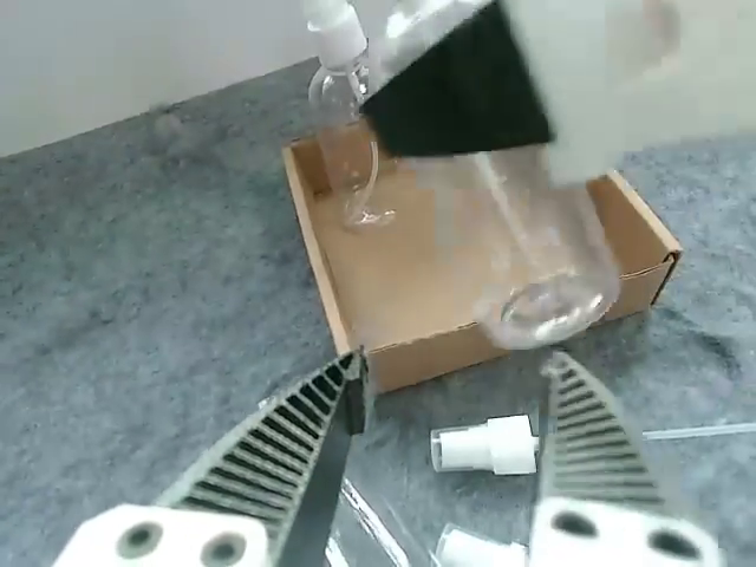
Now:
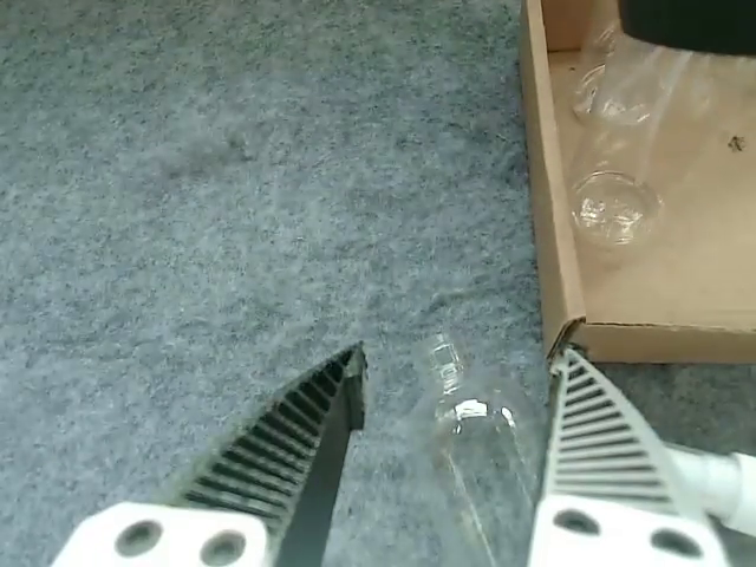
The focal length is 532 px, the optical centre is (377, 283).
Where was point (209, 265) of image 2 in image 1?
[84, 413]
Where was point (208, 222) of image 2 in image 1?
[79, 380]
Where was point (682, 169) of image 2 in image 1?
[423, 246]
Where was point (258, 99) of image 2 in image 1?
[109, 276]
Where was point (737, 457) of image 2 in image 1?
[489, 422]
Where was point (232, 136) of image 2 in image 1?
[91, 309]
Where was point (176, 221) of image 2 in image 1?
[51, 387]
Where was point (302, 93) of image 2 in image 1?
[145, 263]
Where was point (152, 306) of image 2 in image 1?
[39, 460]
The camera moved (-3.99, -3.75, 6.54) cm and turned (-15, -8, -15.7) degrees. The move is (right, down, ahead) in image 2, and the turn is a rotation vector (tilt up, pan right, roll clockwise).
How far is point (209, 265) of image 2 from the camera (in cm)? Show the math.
Same point in image 1: (84, 413)
Lens distortion: small
Without the rotation = (84, 413) rotated by (15, 8, 15.7) degrees = (173, 201)
Shift in y = 201 - 265 = -64 px
Pixels from centre = 201 - 283 = -82 px
Depth = (focal length · move down - pixels from centre · move ahead) / shift = (532 · (-3.75) - (-82) · 6.54) / (-64) = (-1995 - (-536.28)) / (-64) = -1458.72 / (-64) = 22.8 cm
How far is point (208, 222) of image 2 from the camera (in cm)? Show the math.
Same point in image 1: (79, 380)
Lens distortion: small
Without the rotation = (79, 380) rotated by (15, 8, 15.7) degrees = (173, 170)
Shift in y = 170 - 222 = -52 px
Pixels from centre = 170 - 283 = -113 px
Depth = (focal length · move down - pixels from centre · move ahead) / shift = (532 · (-3.75) - (-113) · 6.54) / (-52) = (-1995 - (-739.02)) / (-52) = -1255.98 / (-52) = 24.2 cm
